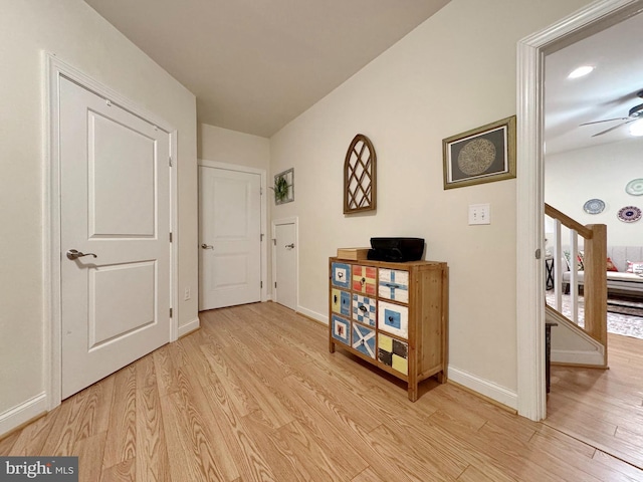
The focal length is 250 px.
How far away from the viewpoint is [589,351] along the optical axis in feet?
5.82

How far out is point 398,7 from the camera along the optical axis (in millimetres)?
1564

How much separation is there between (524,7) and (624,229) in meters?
5.03

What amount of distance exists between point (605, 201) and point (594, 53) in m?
3.59

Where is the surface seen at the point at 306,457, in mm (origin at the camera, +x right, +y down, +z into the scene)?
(-60, 896, 1014)

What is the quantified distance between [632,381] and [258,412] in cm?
233

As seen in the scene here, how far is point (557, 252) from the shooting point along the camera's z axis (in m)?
2.07

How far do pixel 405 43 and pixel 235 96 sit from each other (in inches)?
66.6

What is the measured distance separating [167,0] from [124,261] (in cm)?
172

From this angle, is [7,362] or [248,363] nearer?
[7,362]

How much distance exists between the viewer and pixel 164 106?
2141 mm

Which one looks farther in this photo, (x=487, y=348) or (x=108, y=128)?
(x=108, y=128)

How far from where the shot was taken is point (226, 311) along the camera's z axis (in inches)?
120

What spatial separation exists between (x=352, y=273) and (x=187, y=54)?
2.18 metres

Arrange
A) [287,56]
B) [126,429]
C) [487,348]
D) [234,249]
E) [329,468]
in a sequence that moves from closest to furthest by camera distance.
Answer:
[329,468] < [126,429] < [487,348] < [287,56] < [234,249]

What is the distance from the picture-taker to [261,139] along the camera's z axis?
3559mm

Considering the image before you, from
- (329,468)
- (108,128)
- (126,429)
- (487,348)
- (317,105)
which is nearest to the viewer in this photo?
(329,468)

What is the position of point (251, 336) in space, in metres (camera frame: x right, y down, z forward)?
(-0.64, 0.89, 2.26)

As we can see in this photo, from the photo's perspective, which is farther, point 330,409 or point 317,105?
point 317,105

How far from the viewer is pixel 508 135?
4.25 ft

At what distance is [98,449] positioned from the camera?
1.06 m

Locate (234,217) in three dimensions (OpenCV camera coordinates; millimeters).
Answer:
(-1165, -317, 3285)

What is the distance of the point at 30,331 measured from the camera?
127 centimetres
